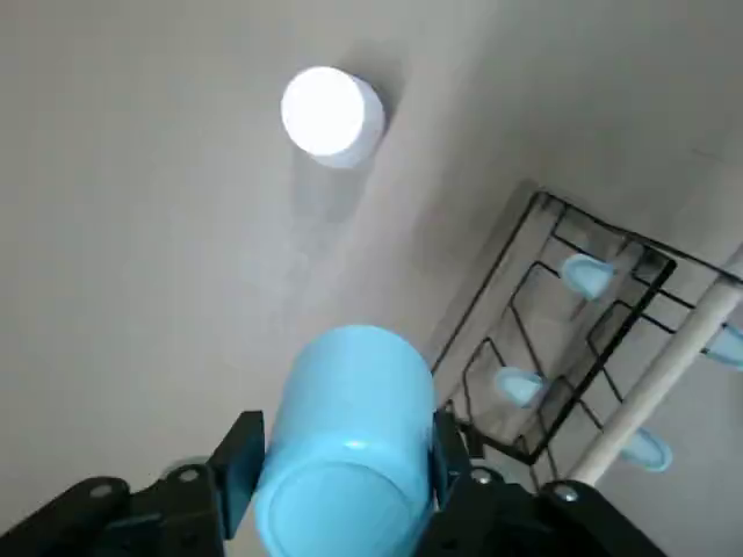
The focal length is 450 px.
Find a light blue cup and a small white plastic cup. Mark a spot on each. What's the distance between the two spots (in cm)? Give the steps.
Light blue cup: pixel (344, 487), depth ≈ 12.9 cm
Small white plastic cup: pixel (331, 109), depth ≈ 29.9 cm
Difference in the image plane ≈ 17.6 cm
Depth difference = 29.9 - 12.9 = 17.0 cm
Distance = √(difference in the image plane² + depth difference²) = √(17.6² + 17.0²) = 24.5 cm
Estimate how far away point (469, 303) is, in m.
0.407
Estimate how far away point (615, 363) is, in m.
0.408
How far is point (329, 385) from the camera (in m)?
0.153
